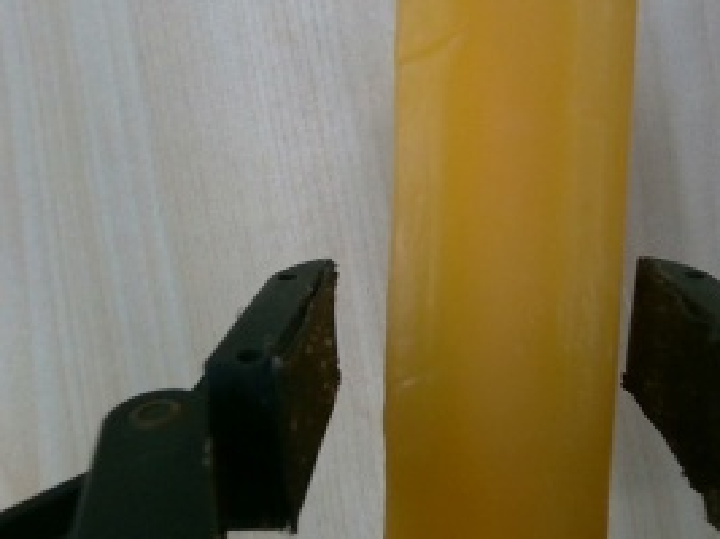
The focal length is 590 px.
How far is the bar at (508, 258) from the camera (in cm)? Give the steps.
Actual span ≈ 2.7 cm
Opposite edges: (392, 254), (624, 262)
Span in the image = √((624 − 392)² + (262 − 254)²) = 232 px
Distance = focal length × actual span / span in the image = 590 × 2.7 / 232 = 6.9 cm
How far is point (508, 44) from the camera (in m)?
0.062
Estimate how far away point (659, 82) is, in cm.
13.8
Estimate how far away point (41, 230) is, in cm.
15.3
